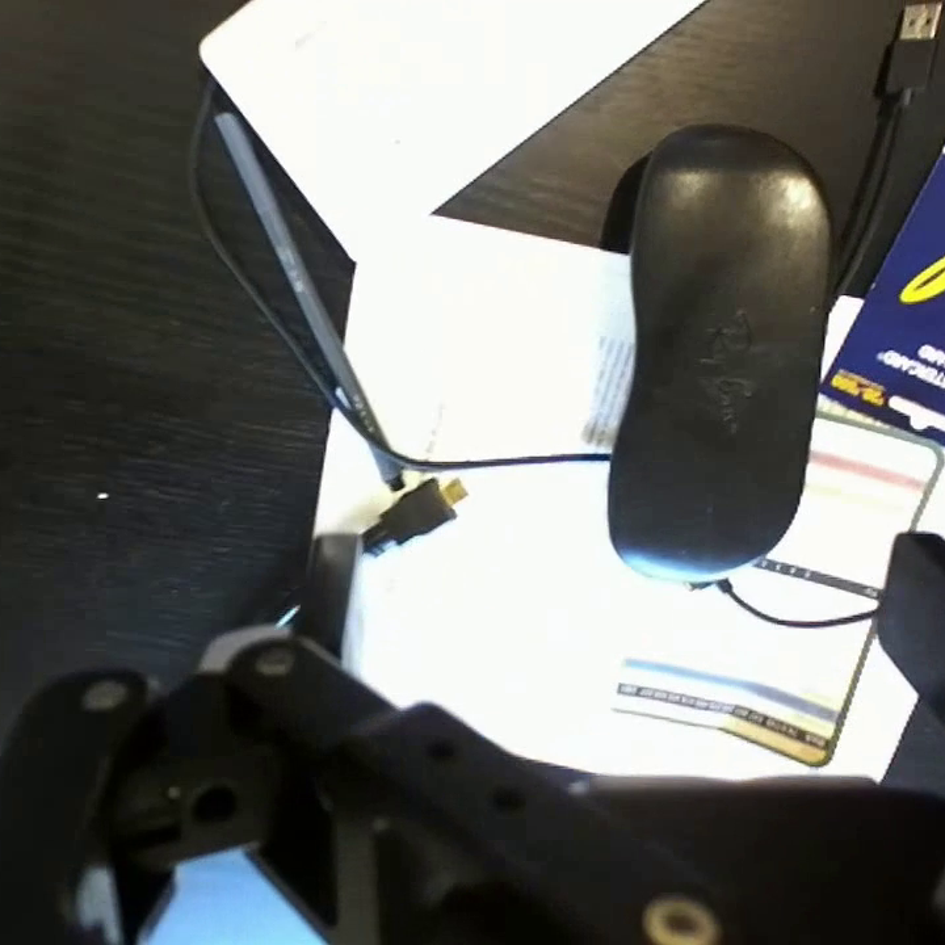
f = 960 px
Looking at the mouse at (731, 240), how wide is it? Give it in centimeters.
I'd say 6.4 centimeters.

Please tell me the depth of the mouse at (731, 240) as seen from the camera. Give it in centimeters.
It's roughly 33.5 centimeters from the lens.

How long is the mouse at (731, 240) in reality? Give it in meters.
0.165 meters end to end.

